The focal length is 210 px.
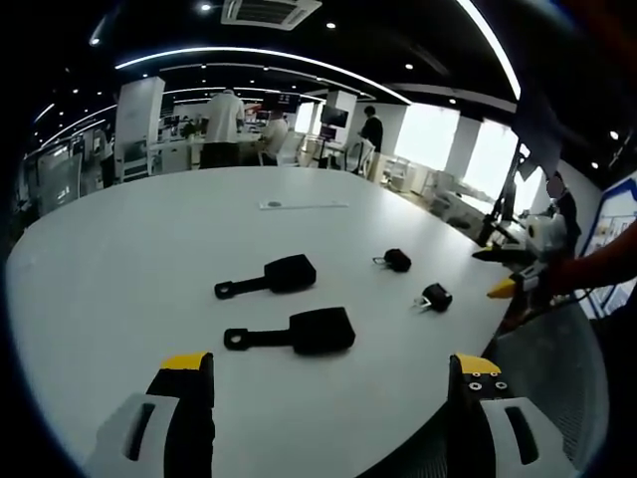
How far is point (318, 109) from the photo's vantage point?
5.076 metres

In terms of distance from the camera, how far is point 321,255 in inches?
16.41

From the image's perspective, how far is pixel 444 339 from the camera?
0.284 m

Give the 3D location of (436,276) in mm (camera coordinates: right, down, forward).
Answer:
(247, 49, 435)

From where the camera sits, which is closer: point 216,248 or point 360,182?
point 216,248

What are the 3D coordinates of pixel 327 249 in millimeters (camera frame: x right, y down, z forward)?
(0, -11, 438)

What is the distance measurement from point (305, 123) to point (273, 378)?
6458 millimetres

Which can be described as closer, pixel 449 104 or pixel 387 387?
pixel 387 387

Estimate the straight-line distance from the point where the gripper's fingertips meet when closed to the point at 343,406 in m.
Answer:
0.127

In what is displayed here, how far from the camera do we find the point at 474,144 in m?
3.347

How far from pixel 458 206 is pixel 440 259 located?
207.8 cm

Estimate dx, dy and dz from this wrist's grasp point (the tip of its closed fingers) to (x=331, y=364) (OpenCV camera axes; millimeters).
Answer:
(1, 73, 113)

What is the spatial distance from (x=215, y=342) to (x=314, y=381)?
0.418 ft

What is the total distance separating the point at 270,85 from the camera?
14.545 ft

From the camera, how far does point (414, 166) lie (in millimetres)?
4032

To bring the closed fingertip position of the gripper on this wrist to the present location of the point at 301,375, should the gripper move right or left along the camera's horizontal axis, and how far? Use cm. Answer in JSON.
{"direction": "left", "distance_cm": 3.4}

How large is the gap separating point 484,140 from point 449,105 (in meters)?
1.227

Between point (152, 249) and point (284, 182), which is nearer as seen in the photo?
point (152, 249)

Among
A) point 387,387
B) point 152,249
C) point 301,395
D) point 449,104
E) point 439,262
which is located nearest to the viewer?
point 301,395

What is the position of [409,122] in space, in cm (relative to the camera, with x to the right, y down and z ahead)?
(211.2, -340.6, 438.6)

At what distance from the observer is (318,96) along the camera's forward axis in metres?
4.951

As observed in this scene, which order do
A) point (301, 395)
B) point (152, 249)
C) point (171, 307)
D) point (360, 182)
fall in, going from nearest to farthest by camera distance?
point (301, 395), point (171, 307), point (152, 249), point (360, 182)

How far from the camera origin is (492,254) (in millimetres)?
315

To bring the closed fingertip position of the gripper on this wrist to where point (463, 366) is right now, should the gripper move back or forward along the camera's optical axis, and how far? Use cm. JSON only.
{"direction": "back", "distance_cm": 3.4}

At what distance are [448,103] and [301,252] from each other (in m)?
5.516

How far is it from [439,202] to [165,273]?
2.642m

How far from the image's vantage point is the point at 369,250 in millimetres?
468
